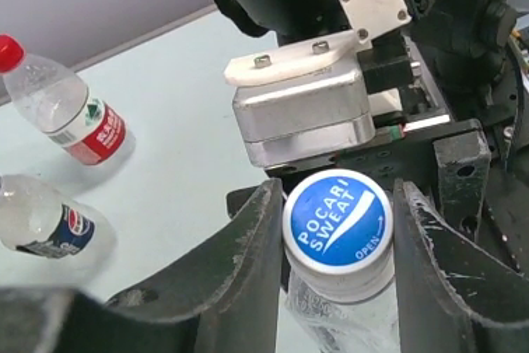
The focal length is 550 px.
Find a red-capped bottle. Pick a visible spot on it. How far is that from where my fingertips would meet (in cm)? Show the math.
Where the fingertips would meet: pixel (340, 195), depth ≈ 14.9 cm
Red-capped bottle: pixel (49, 94), depth ≈ 51.0 cm
Forward = object depth - fingertip depth = 51.0 - 14.9 = 36.1 cm
Right of the fingertips ≈ -27.8 cm
Down from the fingertips ≈ -5.1 cm
Distance = √(forward² + right² + down²) = √(36.1² + (-27.8)² + (-5.1)²) = 45.8 cm
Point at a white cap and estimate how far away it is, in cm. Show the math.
Pixel: (337, 213)
Edge pixels: (337, 170), (337, 301)
Size in the image = 301 - 170 = 131 px
Actual size ≈ 3.5 cm
Distance from the camera = focal length × actual size / size in the image = 550 × 3.5 / 131 = 14.7 cm
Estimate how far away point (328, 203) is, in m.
0.142
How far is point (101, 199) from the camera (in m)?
0.580
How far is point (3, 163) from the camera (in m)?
0.647
